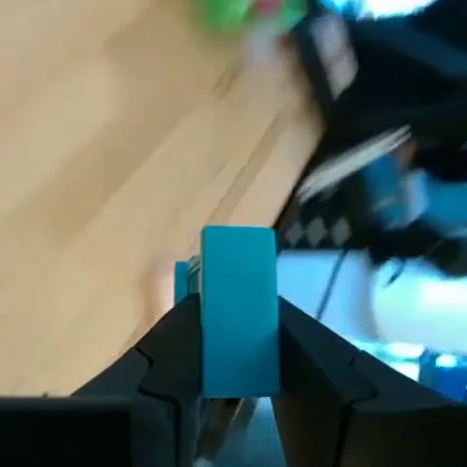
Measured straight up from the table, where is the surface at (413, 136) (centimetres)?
12.8
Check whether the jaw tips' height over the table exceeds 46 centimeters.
no
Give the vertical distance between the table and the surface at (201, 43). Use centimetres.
0.0
